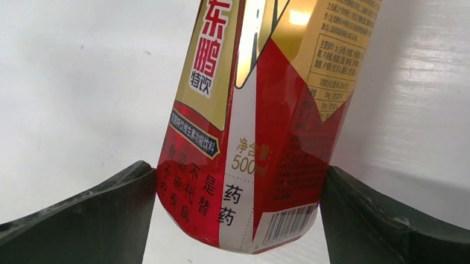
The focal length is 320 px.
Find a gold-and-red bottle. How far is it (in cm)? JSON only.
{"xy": [264, 80], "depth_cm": 10.5}
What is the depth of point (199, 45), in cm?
11.7
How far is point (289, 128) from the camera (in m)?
0.109
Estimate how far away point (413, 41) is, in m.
0.161
